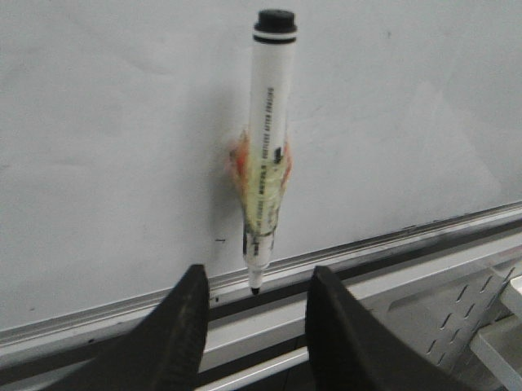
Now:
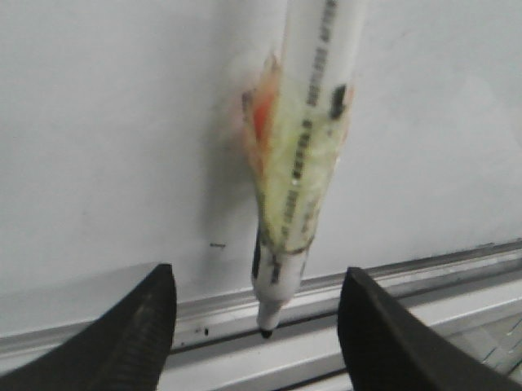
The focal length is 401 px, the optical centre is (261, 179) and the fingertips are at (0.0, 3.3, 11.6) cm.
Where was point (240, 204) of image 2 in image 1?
[232, 212]
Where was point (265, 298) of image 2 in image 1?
[252, 266]
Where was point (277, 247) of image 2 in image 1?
[255, 233]
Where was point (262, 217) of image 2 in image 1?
[245, 217]
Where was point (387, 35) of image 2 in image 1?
[308, 110]
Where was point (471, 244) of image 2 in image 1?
[397, 228]
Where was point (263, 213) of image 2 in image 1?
[246, 214]
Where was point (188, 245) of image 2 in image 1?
[202, 241]
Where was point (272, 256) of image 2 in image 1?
[253, 239]
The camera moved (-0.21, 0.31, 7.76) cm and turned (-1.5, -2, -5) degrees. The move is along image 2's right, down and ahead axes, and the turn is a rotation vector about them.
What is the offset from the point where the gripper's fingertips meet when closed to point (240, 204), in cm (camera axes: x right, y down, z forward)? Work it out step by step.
Same point in image 1: (232, 212)
Lens distortion: small
With the camera's turn undone = (232, 212) rotated by (1.5, 2, 5) degrees = (244, 199)
Disparity in y = 199 - 204 = -5 px, too small to triangulate
Depth ~ 11.9 cm
Right of the camera = (x - centre x) * depth / focal length = (240 - 261) * 11.9 / 401 = -0.6 cm
Down from the camera = (y - centre y) * depth / focal length = (204 - 179) * 11.9 / 401 = 0.7 cm
Offset = (right, down, depth) - fingertips = (-0.6, 0.7, 11.9) - (0.0, 3.3, 11.6) = (-0.6, -2.6, 0.3) cm
Between the fingers? no
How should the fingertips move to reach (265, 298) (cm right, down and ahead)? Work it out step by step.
Same point in image 1: (252, 266)
Lens distortion: small
With the camera's turn undone = (252, 266) rotated by (1.5, 2, 5) degrees = (259, 255)
Disparity in y = 255 - 298 = -43 px
Pixels from centre = 255 - 179 = 76 px
Depth = (focal length * move down - pixels from centre * move ahead) / disparity = (401 * 0.31 - 76 * 7.76) / (-43) = (124.31 - 589.76) / (-43) = -465.45 / (-43) = 10.8 cm
Right of the camera = (x - centre x) * depth / focal length = (265 - 261) * 10.8 / 401 = 0.1 cm
Down from the camera = (y - centre y) * depth / focal length = (298 - 179) * 10.8 / 401 = 3.2 cm
Offset = (right, down, depth) - fingertips = (0.1, 3.2, 10.8) - (0.0, 3.3, 11.6) = (0.1, -0.1, -0.8) cm
Between the fingers? yes
